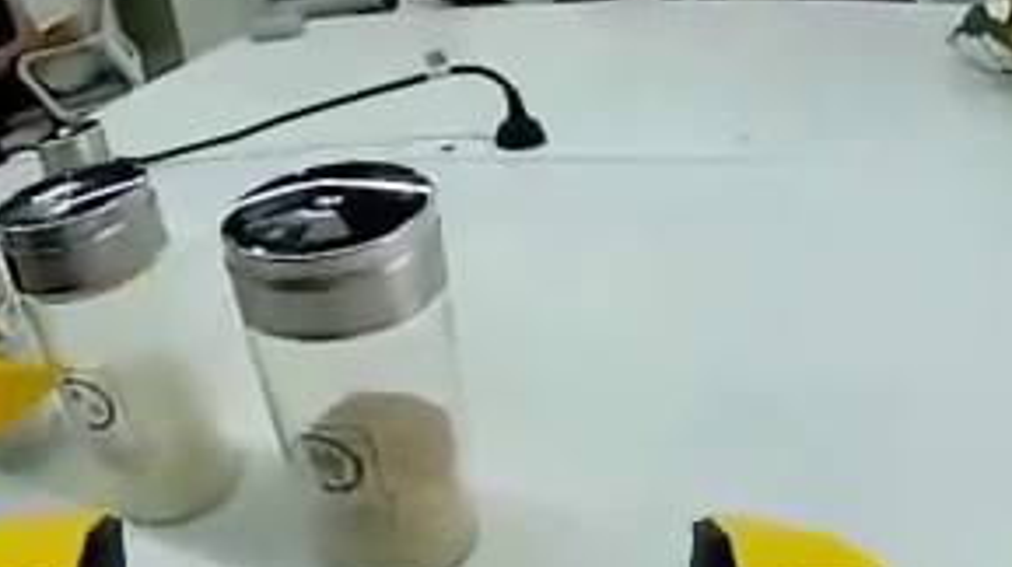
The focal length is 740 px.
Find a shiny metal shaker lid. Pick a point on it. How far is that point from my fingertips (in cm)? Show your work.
Where the fingertips would meet: pixel (468, 497), depth ≈ 12.8 cm
Shiny metal shaker lid: pixel (330, 246), depth ≈ 15.9 cm
Ahead = object depth - fingertip depth = 15.9 - 12.8 = 3.1 cm
Right of the fingertips ≈ -2.8 cm
Down from the fingertips ≈ -4.4 cm
Straight-line distance = √(ahead² + right² + down²) = √(3.1² + (-2.8)² + (-4.4)²) = 6.1 cm
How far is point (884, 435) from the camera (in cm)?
21.9
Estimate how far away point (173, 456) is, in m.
0.229
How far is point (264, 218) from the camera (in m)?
0.175
